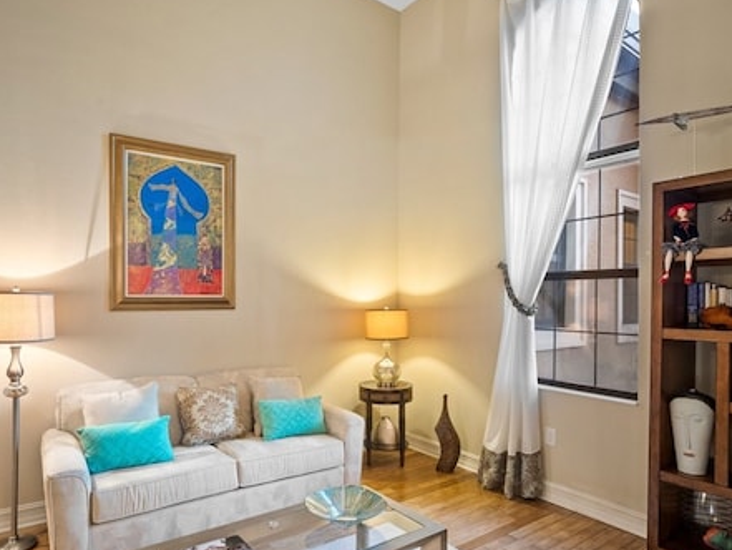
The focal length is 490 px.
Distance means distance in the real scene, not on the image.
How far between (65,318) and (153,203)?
3.06 ft

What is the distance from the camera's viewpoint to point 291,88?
401 centimetres

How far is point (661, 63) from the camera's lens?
9.59 feet

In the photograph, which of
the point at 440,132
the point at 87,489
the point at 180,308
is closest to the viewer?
the point at 87,489

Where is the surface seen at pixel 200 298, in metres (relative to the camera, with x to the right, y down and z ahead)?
(-1.20, 0.17, 3.43)

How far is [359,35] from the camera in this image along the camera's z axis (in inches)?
175

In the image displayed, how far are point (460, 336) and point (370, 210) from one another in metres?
1.39

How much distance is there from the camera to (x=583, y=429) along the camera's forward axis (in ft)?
10.5

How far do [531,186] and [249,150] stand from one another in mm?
2078

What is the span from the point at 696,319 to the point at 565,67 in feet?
5.93

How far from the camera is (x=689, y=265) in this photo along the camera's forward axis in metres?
2.35

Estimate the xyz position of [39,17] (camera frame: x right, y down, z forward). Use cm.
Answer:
(-199, -156, 294)

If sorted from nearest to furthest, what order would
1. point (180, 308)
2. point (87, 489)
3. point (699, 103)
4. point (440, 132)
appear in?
point (87, 489) → point (699, 103) → point (180, 308) → point (440, 132)

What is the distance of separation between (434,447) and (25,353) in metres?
3.16

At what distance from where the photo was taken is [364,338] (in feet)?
14.3

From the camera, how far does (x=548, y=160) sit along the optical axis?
3361 millimetres

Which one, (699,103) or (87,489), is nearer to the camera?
(87,489)

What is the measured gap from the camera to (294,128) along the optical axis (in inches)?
158

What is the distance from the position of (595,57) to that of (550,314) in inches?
65.7

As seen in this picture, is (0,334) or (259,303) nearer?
(0,334)

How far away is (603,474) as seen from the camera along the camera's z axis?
3.07m

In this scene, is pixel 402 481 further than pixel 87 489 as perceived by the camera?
Yes

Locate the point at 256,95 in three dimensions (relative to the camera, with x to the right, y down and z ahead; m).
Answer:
(-0.86, -1.38, 3.81)
